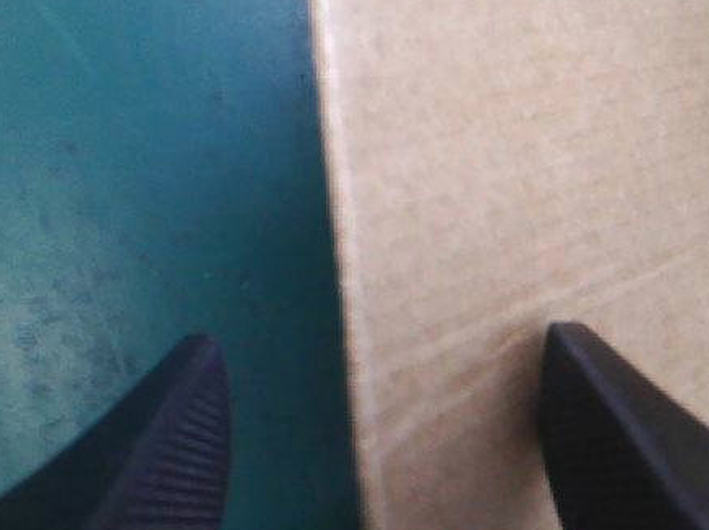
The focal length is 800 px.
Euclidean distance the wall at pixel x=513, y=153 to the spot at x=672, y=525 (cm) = 6.0
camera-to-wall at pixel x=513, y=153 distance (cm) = 11.9
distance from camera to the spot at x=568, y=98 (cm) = 13.1
